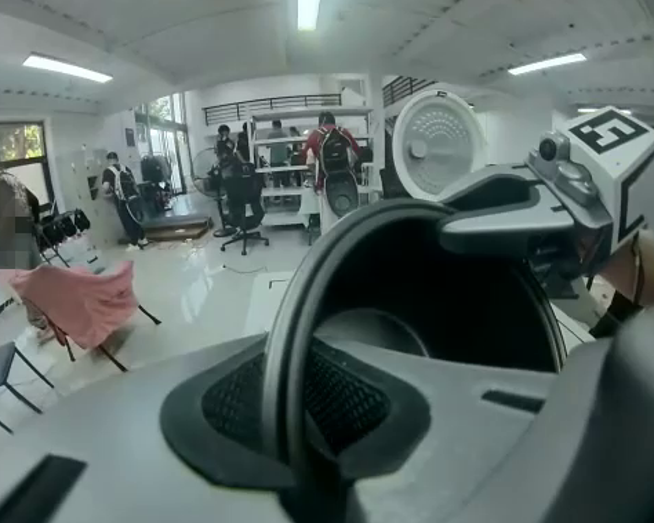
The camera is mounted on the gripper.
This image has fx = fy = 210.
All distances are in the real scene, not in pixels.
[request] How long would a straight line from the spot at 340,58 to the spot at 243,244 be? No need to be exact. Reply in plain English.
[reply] My estimate is 346 centimeters.
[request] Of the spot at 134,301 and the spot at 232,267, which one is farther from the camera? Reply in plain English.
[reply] Probably the spot at 232,267.
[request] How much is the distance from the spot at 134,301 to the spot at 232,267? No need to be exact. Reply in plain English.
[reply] Approximately 118 centimeters.
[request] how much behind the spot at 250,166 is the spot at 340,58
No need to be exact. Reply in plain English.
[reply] That's about 43 centimeters.
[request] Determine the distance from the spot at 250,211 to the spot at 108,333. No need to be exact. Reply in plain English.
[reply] Roughly 196 centimeters in a straight line.
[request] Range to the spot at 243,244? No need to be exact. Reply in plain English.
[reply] That's 258 centimeters.
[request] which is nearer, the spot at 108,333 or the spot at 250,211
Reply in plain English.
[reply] The closer one is the spot at 108,333.
